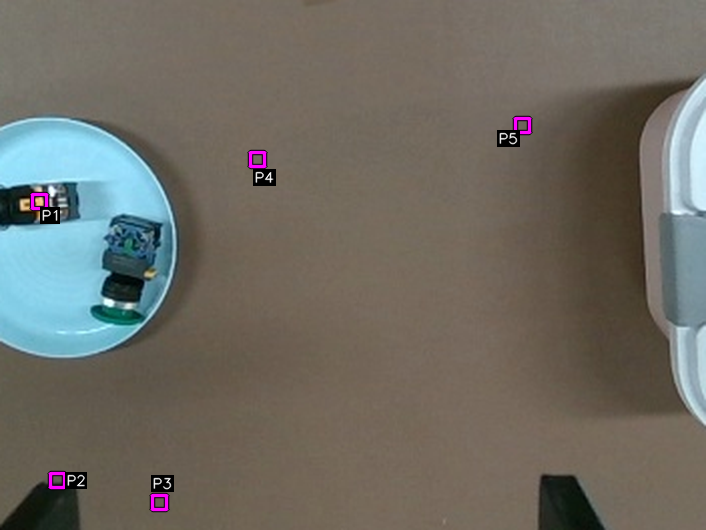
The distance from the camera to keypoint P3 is 650 mm.
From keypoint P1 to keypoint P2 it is 238 mm.
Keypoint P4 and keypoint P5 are 200 mm apart.
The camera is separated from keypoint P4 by 585 mm.
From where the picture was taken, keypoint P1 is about 561 mm away.
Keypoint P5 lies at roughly 570 mm from the camera.
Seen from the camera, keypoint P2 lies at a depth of 650 mm.
